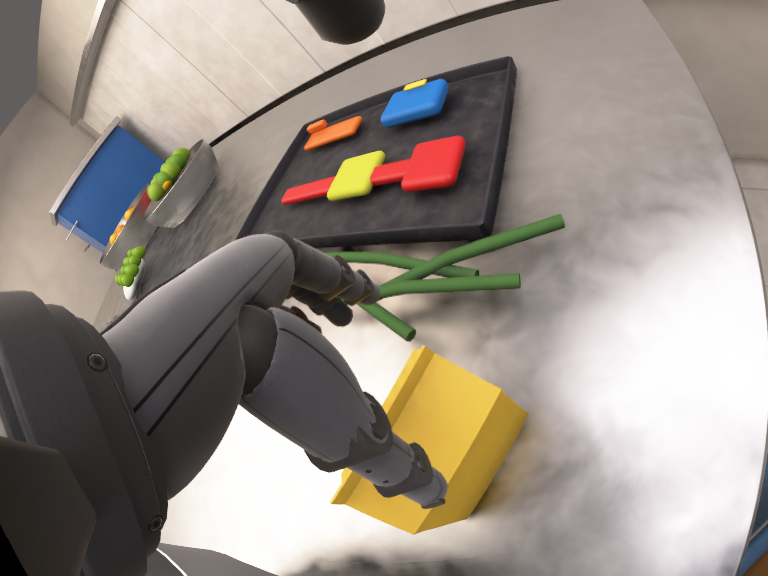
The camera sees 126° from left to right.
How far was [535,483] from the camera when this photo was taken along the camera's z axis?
26.0 centimetres

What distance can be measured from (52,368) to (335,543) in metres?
0.409

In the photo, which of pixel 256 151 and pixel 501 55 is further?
pixel 256 151

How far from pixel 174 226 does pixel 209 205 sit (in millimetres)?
316

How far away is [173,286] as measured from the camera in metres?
0.075

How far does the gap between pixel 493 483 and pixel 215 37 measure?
1.737 m

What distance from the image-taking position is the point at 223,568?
0.207 metres

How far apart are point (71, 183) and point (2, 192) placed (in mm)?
1470

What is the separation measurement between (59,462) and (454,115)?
0.667 metres

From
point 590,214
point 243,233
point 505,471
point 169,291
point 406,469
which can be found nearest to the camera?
point 169,291

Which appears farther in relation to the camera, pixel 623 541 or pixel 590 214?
pixel 590 214

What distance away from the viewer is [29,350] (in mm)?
31

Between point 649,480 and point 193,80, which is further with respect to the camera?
point 193,80

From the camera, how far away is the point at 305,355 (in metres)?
0.087

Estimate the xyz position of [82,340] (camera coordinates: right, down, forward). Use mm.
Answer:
(-52, 9, 44)

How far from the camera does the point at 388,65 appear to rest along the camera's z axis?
900 mm

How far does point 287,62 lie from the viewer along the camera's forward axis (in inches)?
47.64

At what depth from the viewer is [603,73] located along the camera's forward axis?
43.4cm

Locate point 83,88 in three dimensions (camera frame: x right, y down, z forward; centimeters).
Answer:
(-203.3, -135.0, 146.4)

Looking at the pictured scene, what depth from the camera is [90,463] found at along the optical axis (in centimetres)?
3.2

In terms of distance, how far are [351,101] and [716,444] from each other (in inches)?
40.89

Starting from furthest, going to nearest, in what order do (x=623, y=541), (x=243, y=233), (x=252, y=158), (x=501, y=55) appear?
(x=252, y=158) → (x=243, y=233) → (x=501, y=55) → (x=623, y=541)

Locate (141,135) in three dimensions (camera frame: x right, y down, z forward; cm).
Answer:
(-178.9, -112.5, 197.8)
